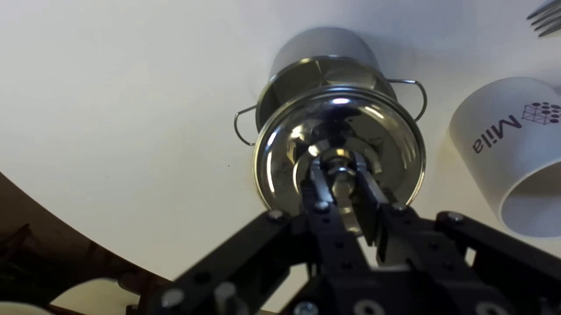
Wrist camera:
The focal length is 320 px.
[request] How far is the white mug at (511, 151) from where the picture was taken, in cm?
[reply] 20.7 centimetres
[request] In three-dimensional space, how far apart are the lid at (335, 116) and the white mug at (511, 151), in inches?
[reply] 4.8 inches
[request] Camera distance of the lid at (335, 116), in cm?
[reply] 17.8 centimetres
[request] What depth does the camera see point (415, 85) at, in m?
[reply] 0.273 metres
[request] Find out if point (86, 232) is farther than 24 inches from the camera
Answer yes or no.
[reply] no
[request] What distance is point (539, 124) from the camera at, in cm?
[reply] 21.0 centimetres
